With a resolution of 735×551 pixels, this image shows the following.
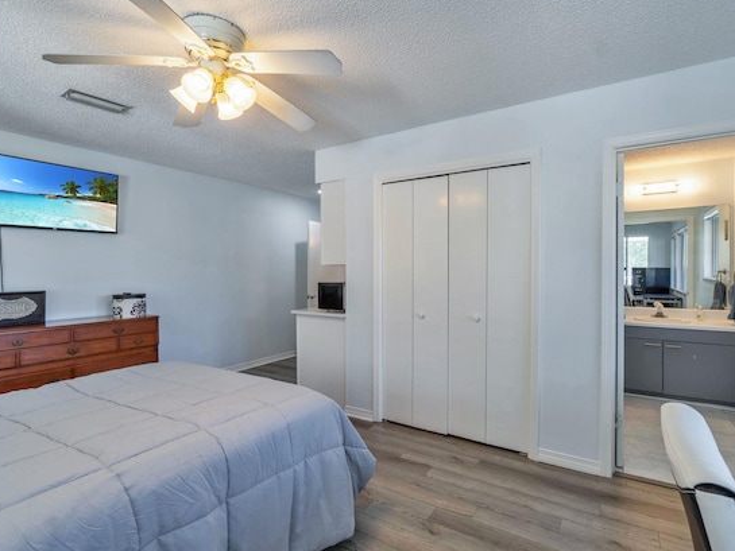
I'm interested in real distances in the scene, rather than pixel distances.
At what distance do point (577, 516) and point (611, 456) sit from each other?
1.89 ft

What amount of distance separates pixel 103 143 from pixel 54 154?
0.43 m

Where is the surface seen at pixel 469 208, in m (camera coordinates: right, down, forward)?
(0.80, -0.52, 2.70)

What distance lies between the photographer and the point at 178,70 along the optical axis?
214 centimetres

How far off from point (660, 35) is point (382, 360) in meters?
2.77

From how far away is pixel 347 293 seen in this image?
3.32m

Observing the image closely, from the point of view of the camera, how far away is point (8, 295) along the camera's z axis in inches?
118

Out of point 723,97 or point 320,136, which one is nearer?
point 723,97

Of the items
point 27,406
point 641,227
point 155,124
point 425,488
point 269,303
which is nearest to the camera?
point 27,406

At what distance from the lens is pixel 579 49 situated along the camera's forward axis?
180cm

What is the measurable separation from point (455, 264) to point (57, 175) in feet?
11.7

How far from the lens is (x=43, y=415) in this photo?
156 centimetres

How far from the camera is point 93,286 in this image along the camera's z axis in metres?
3.65

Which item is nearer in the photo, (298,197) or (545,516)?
(545,516)

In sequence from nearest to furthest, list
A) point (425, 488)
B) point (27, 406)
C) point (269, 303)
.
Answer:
point (27, 406) → point (425, 488) → point (269, 303)

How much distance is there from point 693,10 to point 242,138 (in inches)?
121

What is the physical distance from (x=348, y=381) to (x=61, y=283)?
109 inches

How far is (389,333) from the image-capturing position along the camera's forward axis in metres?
3.11

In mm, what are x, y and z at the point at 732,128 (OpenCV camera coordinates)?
(2021, -810, 1834)

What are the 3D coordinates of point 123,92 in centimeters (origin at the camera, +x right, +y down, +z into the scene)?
(-156, -118, 242)

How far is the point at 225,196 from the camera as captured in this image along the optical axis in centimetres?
478

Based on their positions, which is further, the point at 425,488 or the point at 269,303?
the point at 269,303

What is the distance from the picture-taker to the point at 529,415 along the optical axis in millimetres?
2435
